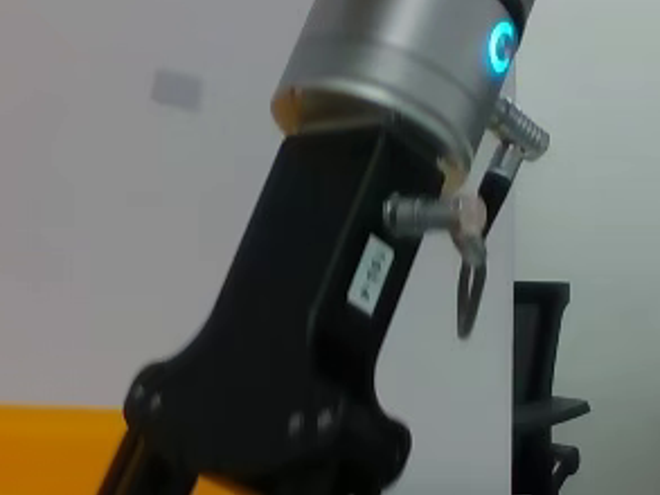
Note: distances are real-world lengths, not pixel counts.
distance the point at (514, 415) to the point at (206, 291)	0.88 m.
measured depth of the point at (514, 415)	1.63 m.
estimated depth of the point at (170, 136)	0.81 m.
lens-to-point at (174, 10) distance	0.81 m.
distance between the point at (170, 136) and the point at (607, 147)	1.93 m.
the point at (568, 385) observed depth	2.69 m.
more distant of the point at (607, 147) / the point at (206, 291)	The point at (607, 147).
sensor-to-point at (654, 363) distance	2.66 m.
